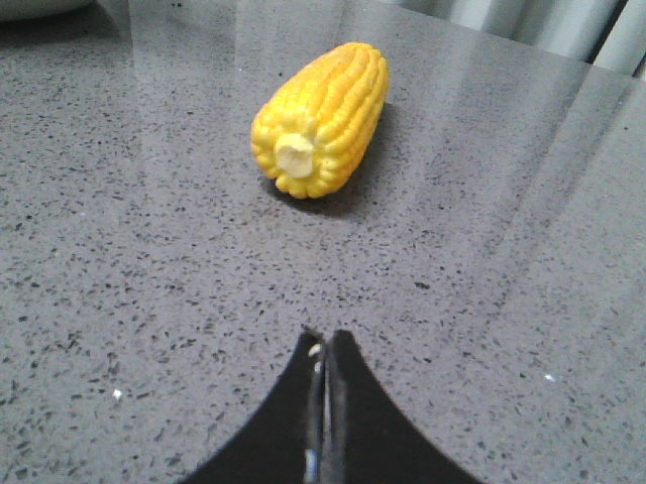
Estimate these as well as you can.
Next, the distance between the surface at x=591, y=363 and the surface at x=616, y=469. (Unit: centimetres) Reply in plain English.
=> They're about 4.3 cm apart.
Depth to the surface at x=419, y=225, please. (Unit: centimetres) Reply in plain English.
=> Approximately 24.0 cm.
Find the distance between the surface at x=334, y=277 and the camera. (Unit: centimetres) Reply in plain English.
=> The camera is 19.7 cm from the surface at x=334, y=277.
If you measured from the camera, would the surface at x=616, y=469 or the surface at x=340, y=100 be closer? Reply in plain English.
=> The surface at x=616, y=469, I think.
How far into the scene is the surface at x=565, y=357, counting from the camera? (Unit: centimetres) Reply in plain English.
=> That's 19.0 cm.
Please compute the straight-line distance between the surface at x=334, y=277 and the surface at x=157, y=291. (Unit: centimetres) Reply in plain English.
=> ~6.7 cm
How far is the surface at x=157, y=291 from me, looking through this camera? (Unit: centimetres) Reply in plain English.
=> Looks like 17.3 cm.
